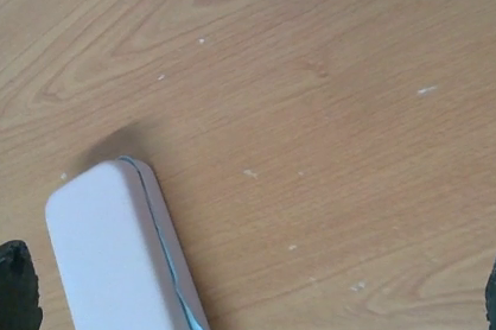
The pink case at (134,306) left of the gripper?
yes
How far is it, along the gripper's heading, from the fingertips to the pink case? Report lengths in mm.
The forward distance from the fingertips along the gripper's pointing direction to the pink case is 98mm.
